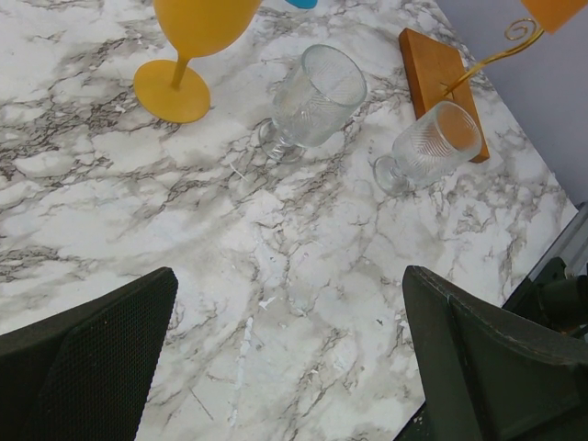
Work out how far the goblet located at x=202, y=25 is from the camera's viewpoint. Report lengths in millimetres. Approx. 286 millimetres
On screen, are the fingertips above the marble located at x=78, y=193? No
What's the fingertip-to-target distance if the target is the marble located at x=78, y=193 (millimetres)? Approx. 253 millimetres
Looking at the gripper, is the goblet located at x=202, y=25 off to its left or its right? Left
